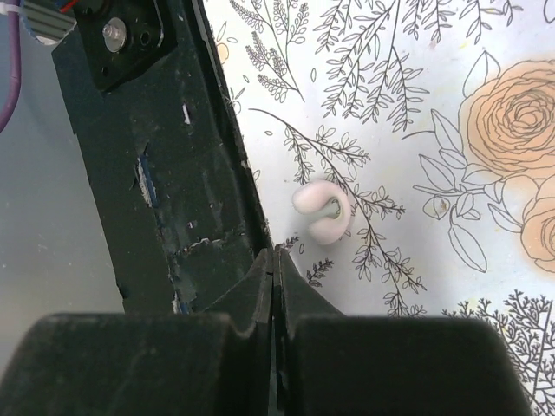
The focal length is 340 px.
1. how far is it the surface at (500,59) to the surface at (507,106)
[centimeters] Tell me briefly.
The Euclidean distance from the surface at (500,59) to the surface at (507,106) measures 1.6 cm.
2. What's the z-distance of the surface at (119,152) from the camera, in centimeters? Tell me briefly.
The surface at (119,152) appears at a camera distance of 22.2 cm.
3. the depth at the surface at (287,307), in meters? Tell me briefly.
The surface at (287,307) appears at a camera distance of 0.083 m.
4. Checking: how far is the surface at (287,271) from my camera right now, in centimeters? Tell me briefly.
From where the picture was taken, the surface at (287,271) is about 11.2 cm away.
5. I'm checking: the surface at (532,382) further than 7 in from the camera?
No
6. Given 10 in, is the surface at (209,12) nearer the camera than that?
Yes
